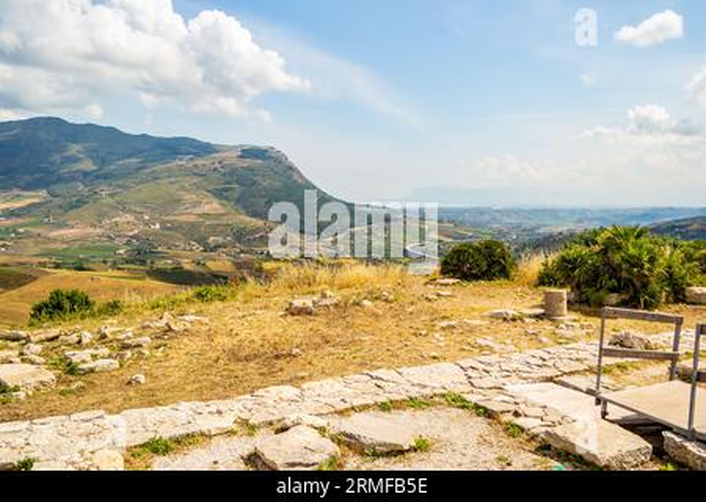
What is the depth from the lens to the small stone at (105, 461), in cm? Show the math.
Edges: (90, 459), (124, 459)
True span across the line of sight ≈ 24.7 cm
Span in pixels = 124 − 90 = 34 px
Focal length ≈ 510 px
Depth = focal length × true span / span in pixels = 510 × 24.7 / 34 = 370.5 cm
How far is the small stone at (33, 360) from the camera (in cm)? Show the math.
Edges: (20, 357), (45, 361)
True span across the line of sight ≈ 37.2 cm
Span in pixels = √((45 − 20)² + (361 − 357)²) = 25 px
Depth = focal length × true span / span in pixels = 510 × 37.2 / 25 = 758.9 cm
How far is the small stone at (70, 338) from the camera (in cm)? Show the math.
Edges: (58, 340), (80, 337)
True span across the line of sight ≈ 37.3 cm
Span in pixels = √((80 − 58)² + (340 − 337)²) = 22 px
Depth = focal length × true span / span in pixels = 510 × 37.3 / 22 = 864.7 cm
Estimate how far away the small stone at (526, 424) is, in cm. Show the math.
Edges: (513, 422), (543, 425)
True span across the line of sight ≈ 28.6 cm
Span in pixels = √((543 − 513)² + (425 − 422)²) = 30 px
Depth = focal length × true span / span in pixels = 510 × 28.6 / 30 = 486.2 cm
